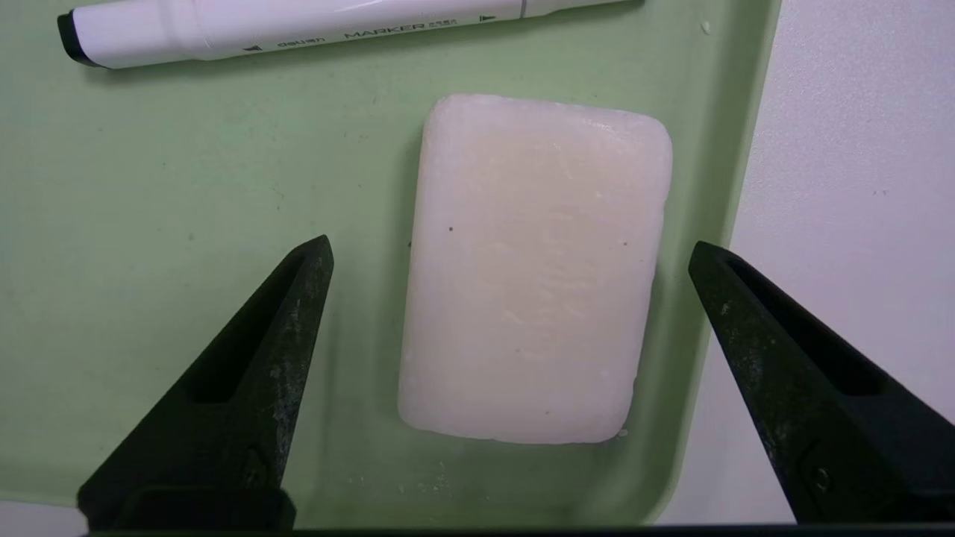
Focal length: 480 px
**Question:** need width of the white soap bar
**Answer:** 5.9 cm

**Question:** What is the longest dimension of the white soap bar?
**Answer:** 8.4 cm

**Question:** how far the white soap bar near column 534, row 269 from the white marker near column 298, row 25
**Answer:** 8.5 cm

